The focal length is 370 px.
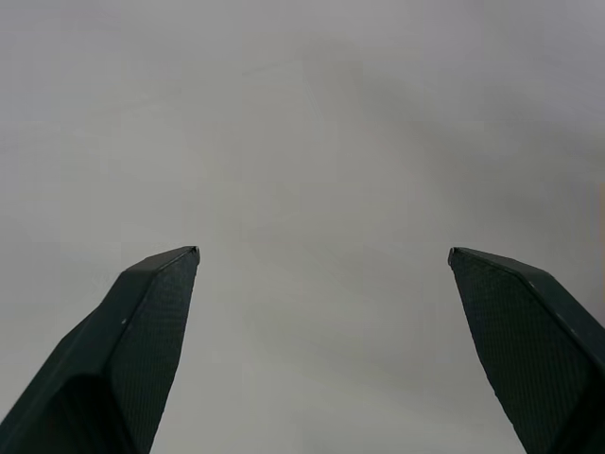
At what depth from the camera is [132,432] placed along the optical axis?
0.206ft

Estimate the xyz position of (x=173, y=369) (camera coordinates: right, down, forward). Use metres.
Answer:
(-0.028, 0.031, 0.082)

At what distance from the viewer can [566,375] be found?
60mm

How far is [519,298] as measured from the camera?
71mm

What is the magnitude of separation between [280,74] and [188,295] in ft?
0.677

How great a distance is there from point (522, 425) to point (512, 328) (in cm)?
1.8

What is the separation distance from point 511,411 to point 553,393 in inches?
0.51

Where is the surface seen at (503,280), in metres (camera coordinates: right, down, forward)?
(0.042, 0.011, 0.077)

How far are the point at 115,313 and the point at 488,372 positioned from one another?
0.077 metres

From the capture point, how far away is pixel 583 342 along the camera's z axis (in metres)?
0.058

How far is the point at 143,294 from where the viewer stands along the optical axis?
6.7cm

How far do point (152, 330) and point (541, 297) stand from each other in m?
0.072

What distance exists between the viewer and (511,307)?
0.241ft

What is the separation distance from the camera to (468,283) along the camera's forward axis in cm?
9.3

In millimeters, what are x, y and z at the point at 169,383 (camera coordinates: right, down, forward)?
(-28, 33, 79)

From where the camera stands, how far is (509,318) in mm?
74

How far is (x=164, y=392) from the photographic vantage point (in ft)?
0.251

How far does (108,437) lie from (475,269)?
3.27 inches
